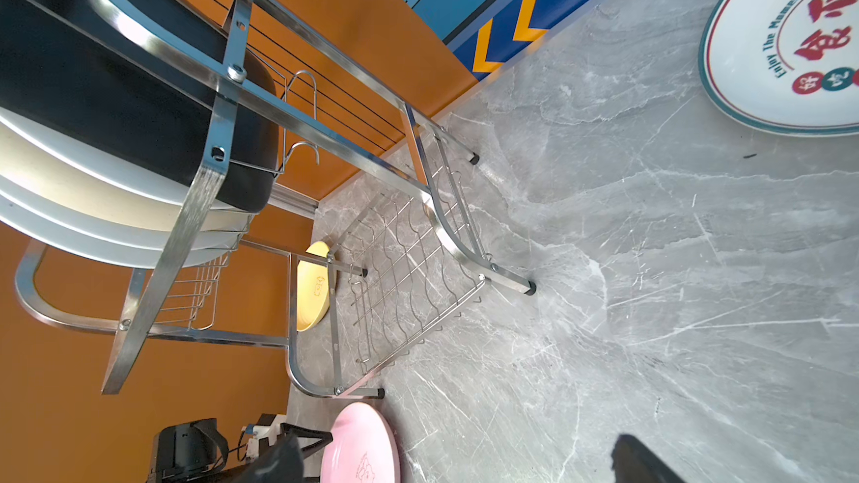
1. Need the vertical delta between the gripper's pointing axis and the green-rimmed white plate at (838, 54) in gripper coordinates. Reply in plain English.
Jog 10.7 centimeters up.
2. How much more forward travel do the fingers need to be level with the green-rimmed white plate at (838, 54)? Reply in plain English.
24.0 centimeters in the pointing direction.
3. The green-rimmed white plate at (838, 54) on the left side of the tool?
No
